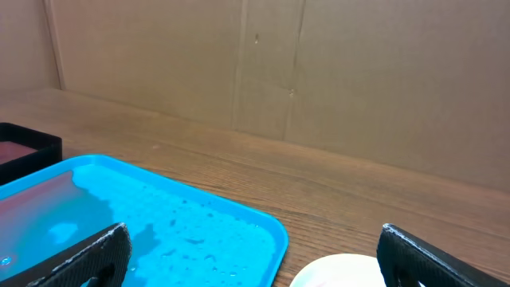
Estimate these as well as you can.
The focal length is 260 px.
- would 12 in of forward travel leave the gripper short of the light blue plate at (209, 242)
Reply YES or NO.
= NO
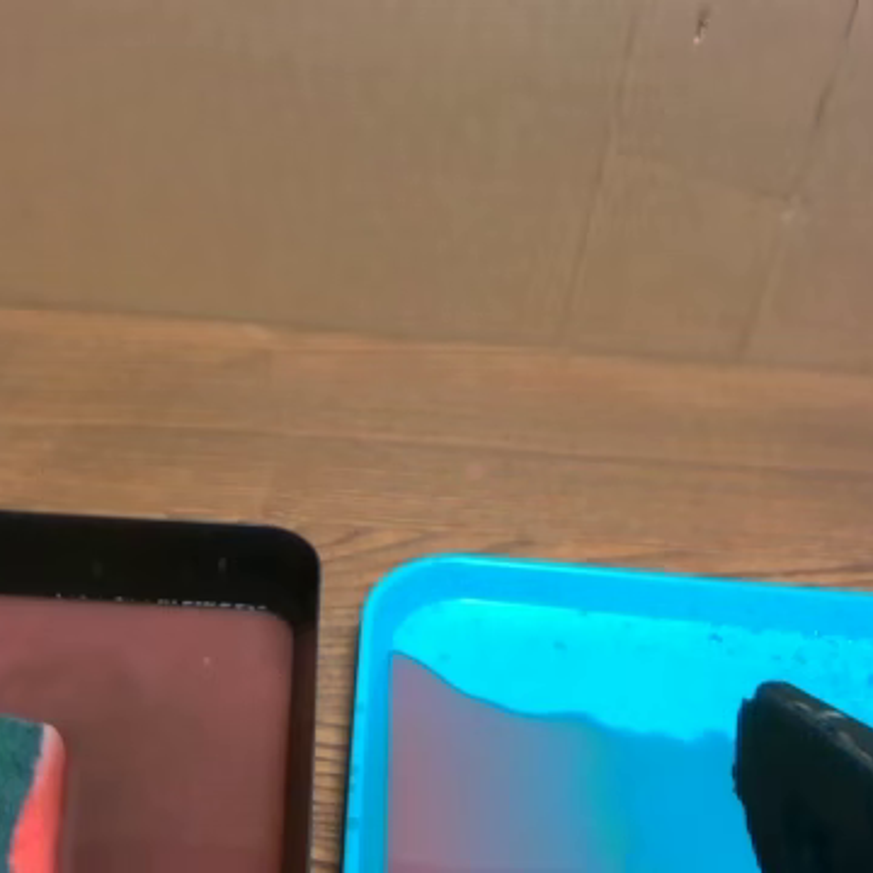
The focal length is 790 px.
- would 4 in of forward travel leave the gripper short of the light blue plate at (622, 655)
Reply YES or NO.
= YES
